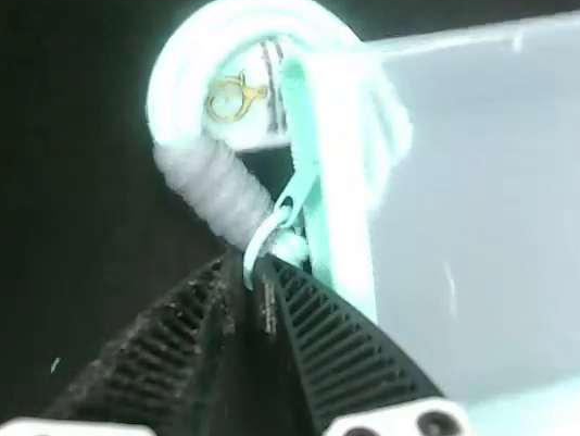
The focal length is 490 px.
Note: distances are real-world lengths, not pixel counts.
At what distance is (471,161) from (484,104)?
0.017 m

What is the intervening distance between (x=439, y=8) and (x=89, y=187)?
10.9 centimetres

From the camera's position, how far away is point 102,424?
8.1 cm

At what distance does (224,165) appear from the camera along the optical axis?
0.124 meters

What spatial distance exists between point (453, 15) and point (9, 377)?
0.160 meters

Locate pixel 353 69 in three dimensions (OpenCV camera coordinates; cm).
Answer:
(1.6, -3.8, 12.4)

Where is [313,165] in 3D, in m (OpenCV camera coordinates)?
(0.006, -0.014, 0.127)

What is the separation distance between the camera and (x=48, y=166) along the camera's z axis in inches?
5.10

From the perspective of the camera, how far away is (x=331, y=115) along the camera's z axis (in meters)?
0.121

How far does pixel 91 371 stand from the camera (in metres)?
0.091

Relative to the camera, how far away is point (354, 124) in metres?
0.123

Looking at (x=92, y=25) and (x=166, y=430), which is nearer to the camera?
(x=166, y=430)

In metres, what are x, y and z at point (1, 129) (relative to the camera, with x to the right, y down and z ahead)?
(-0.074, -0.023, 0.127)

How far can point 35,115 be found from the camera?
12.7cm

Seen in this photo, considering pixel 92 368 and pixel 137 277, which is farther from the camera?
pixel 137 277

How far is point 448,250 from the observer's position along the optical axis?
0.483 feet

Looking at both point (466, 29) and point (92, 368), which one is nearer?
point (92, 368)

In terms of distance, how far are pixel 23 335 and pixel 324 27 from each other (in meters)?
0.117

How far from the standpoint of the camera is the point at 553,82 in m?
0.149

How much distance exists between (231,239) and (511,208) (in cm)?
8.5

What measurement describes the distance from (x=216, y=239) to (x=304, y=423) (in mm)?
61
